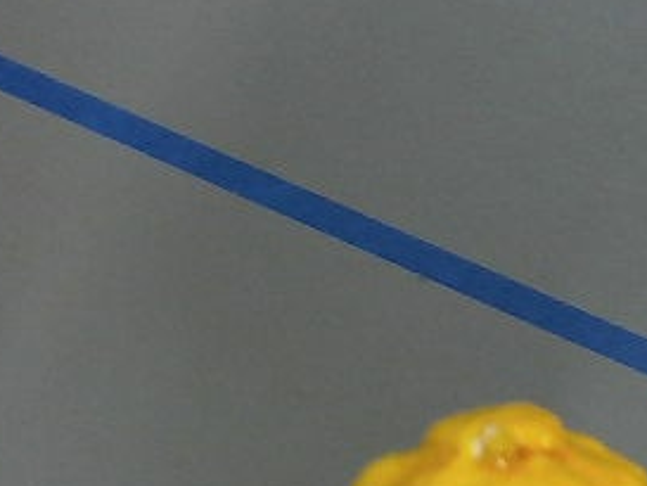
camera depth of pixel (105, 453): 0.345 m
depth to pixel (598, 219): 0.322 m
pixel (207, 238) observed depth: 0.342 m
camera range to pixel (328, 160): 0.337 m
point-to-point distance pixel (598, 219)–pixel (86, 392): 0.167 m
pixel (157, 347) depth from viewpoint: 0.344 m
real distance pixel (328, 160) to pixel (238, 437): 0.090 m
